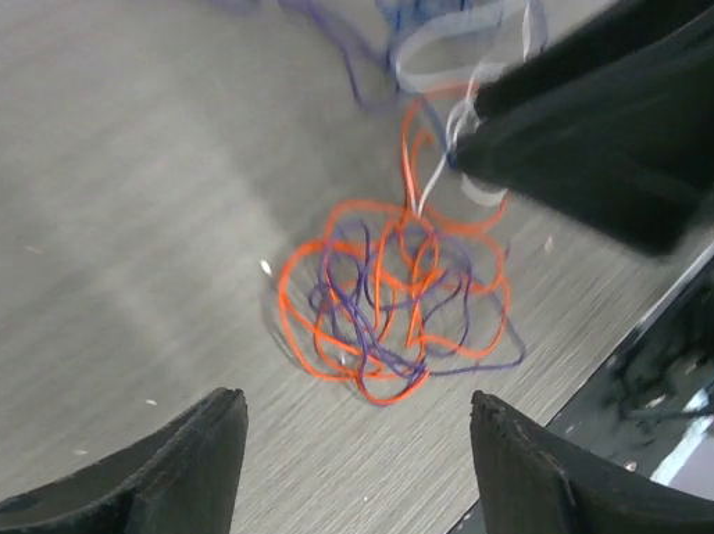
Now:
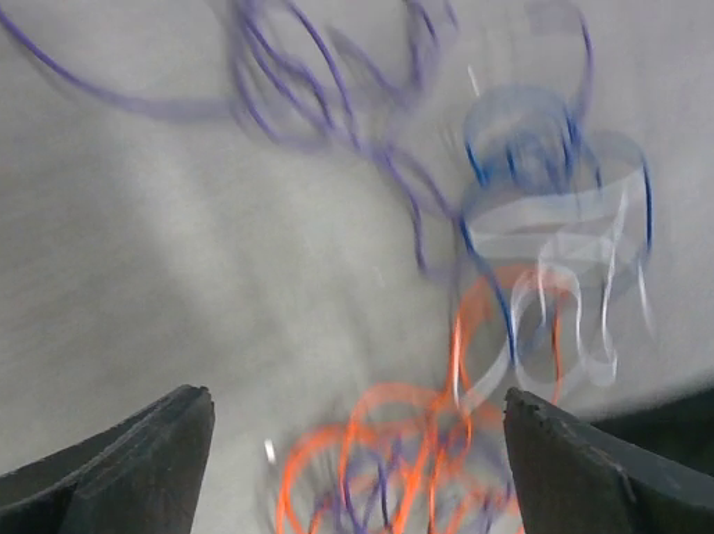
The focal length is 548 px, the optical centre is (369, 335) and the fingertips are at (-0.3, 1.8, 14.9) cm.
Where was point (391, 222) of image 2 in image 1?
[327, 67]
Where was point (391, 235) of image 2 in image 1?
[329, 78]
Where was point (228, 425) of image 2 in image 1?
[228, 248]
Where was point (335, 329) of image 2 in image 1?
[299, 162]
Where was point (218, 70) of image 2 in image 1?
out of view
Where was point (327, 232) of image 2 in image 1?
[276, 81]
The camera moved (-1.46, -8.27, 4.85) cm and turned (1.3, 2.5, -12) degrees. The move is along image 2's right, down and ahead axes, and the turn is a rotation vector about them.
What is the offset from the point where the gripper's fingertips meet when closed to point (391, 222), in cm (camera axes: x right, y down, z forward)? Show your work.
Match in image 1: (327, 67)
Lens distortion: small
Without the rotation = (327, 67) rotated by (-1.3, -2.5, 12) degrees = (359, 76)
Disparity in y = 76 - 222 = -146 px
Pixels from centre = 76 - 335 = -259 px
Depth = (focal length * move down - pixels from centre * move ahead) / disparity = (548 * (-8.27) - (-259) * 4.85) / (-146) = (-4531.96 - (-1256.15)) / (-146) = -3275.81 / (-146) = 22.4 cm
Right of the camera = (x - centre x) * depth / focal length = (391 - 369) * 22.4 / 548 = 0.9 cm
Down from the camera = (y - centre y) * depth / focal length = (222 - 335) * 22.4 / 548 = -4.6 cm
From the fingertips = (right, down, depth) - fingertips = (0.9, -4.6, 22.4) - (-0.3, 1.8, 14.9) = (1.2, -6.4, 7.5) cm
Is that point where the fingertips would close? no
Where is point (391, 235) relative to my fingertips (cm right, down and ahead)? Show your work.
Match in image 1: (329, 78)
Lens distortion: small
Without the rotation = (329, 78) rotated by (-1.3, -2.5, 12) degrees = (358, 87)
Disparity in y = 87 - 235 = -148 px
Pixels from centre = 87 - 335 = -248 px
Depth = (focal length * move down - pixels from centre * move ahead) / disparity = (548 * (-8.27) - (-248) * 4.85) / (-148) = (-4531.96 - (-1202.8)) / (-148) = -3329.16 / (-148) = 22.5 cm
Right of the camera = (x - centre x) * depth / focal length = (391 - 369) * 22.5 / 548 = 0.9 cm
Down from the camera = (y - centre y) * depth / focal length = (235 - 335) * 22.5 / 548 = -4.1 cm
From the fingertips = (right, down, depth) - fingertips = (0.9, -4.1, 22.5) - (-0.3, 1.8, 14.9) = (1.2, -5.9, 7.6) cm
Is that point where the fingertips would close? no
